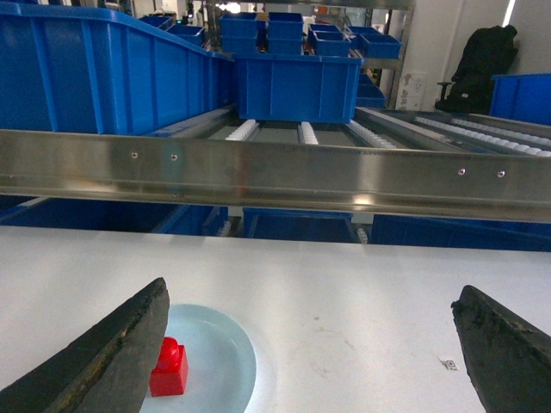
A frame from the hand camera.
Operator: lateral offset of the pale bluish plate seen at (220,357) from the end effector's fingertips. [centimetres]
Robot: It's 7.7 cm to the left.
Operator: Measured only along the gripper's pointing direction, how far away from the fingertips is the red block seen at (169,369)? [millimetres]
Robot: 122 mm in the pointing direction.
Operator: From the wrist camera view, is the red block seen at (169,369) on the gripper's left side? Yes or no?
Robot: yes
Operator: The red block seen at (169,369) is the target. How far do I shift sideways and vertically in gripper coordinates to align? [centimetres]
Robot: Move 11.4 cm to the left and 21.5 cm down.
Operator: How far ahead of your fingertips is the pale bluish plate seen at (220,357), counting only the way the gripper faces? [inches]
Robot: 6.6 in more.
